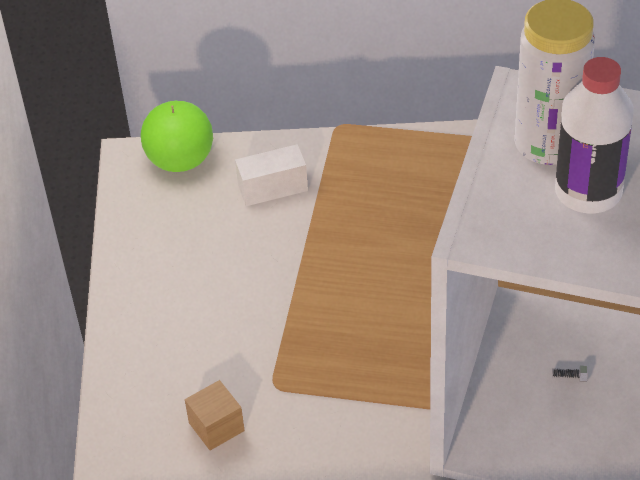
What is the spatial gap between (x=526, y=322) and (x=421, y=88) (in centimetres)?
61.7

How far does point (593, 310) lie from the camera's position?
174.9 cm

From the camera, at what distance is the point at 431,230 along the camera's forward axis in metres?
1.851

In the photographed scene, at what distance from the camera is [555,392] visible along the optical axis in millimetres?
1681

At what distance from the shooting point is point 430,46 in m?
2.220

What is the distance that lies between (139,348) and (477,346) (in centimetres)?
35.9

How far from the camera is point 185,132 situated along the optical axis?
73.91 inches

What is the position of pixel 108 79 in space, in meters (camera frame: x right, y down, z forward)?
(-0.403, -0.306, 3.156)

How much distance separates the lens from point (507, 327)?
5.705 feet

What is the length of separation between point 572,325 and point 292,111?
2.287 ft

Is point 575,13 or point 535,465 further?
point 535,465

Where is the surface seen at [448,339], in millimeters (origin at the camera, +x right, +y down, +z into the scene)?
(115, 89, 1487)

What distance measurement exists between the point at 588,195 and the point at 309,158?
1.943ft

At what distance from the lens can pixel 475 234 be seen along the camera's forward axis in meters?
1.405

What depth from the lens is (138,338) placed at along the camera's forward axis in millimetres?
1772

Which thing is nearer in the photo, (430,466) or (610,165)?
(610,165)

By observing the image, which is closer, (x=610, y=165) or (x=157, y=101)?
(x=610, y=165)

